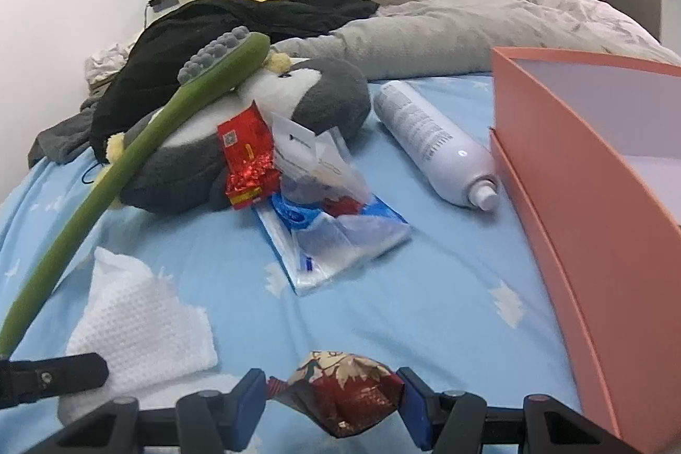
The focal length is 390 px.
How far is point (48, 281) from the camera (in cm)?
30.0
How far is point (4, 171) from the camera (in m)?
1.062
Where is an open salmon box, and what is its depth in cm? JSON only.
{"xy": [608, 253], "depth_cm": 14.3}
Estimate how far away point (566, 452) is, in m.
0.058
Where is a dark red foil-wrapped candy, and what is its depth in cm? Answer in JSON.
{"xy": [342, 394], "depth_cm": 13.0}
